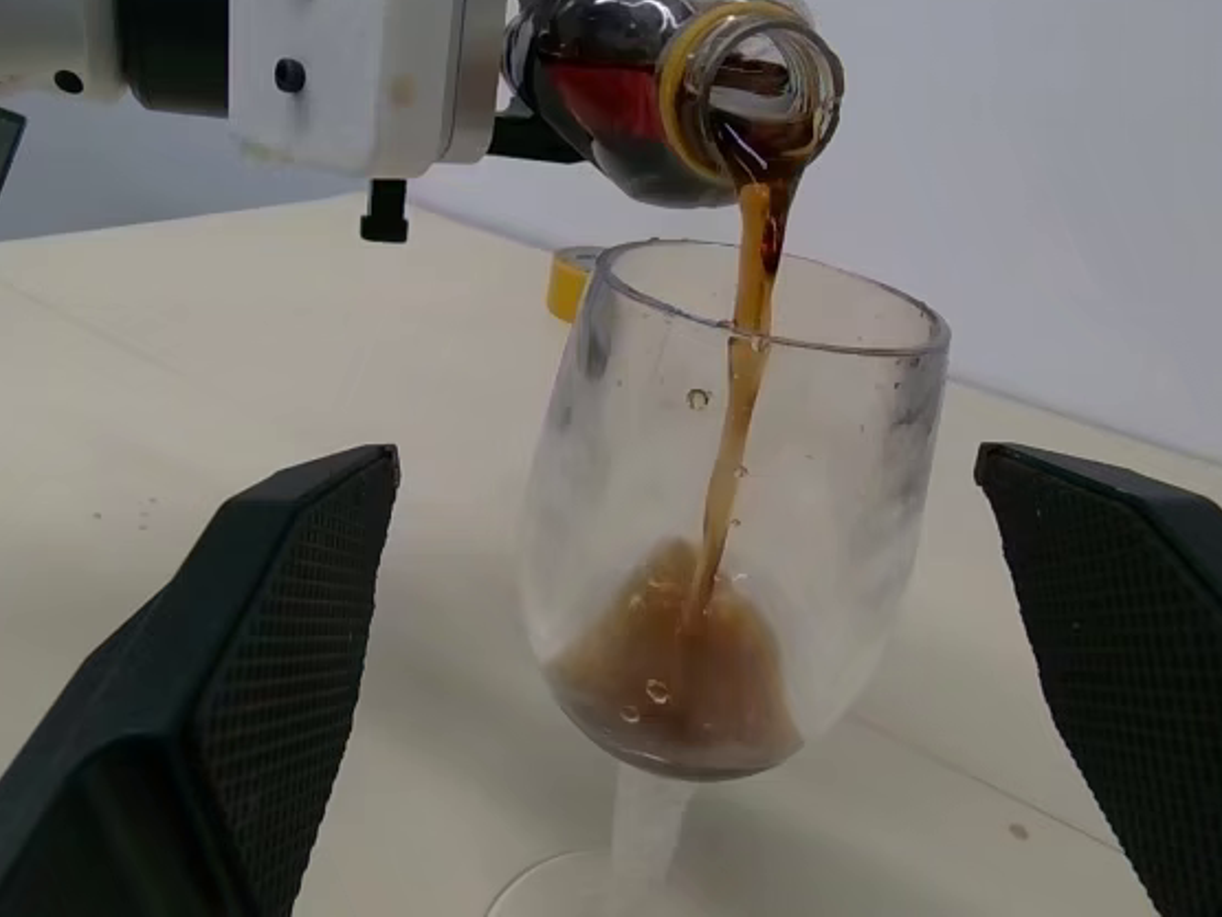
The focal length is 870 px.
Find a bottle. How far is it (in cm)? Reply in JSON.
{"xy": [667, 36], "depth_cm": 15.2}
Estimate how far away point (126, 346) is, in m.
0.490
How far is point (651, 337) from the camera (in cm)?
14.3
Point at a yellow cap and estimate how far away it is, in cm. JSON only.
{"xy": [563, 280], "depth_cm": 61.4}
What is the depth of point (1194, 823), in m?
0.067
